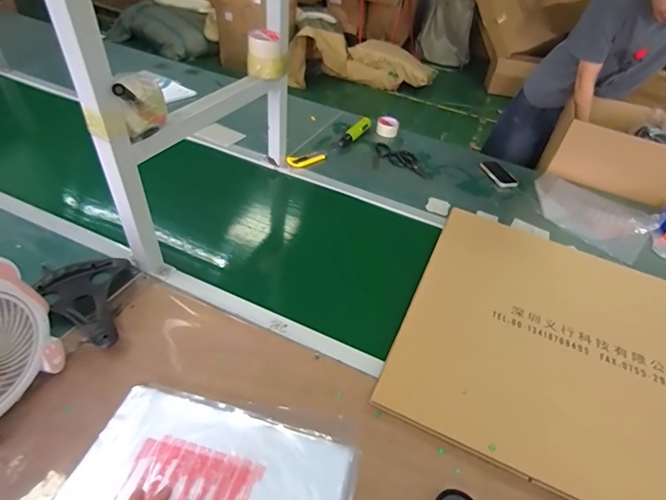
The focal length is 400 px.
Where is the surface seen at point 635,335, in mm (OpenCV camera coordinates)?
(687, 195, 868)

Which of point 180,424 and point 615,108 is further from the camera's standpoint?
point 615,108

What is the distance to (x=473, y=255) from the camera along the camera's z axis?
1019mm

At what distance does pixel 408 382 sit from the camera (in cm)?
75.2

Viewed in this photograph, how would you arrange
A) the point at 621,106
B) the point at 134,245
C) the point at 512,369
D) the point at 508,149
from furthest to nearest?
the point at 508,149 > the point at 621,106 > the point at 134,245 > the point at 512,369

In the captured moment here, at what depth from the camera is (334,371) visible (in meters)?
0.763

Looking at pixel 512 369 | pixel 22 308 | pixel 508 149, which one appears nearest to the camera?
pixel 22 308

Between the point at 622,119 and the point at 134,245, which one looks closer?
the point at 134,245

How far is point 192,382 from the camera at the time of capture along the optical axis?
29.34 inches

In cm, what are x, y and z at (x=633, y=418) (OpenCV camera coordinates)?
(56.8, 31.7, 72.3)

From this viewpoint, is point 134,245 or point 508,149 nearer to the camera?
point 134,245

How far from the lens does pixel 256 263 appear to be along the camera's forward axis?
1.376 m

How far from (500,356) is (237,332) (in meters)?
0.542

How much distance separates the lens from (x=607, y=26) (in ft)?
3.976

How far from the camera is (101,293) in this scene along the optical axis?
844 mm

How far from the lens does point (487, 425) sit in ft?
2.291

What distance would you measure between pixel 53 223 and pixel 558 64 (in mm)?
1672

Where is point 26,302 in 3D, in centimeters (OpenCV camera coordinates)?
(-48.4, 8.3, 65.1)

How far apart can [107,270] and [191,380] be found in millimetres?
340

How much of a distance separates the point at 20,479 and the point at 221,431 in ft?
0.929

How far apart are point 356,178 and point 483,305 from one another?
2.039 ft

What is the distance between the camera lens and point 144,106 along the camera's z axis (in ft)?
2.318

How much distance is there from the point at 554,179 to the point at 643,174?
26.8 cm
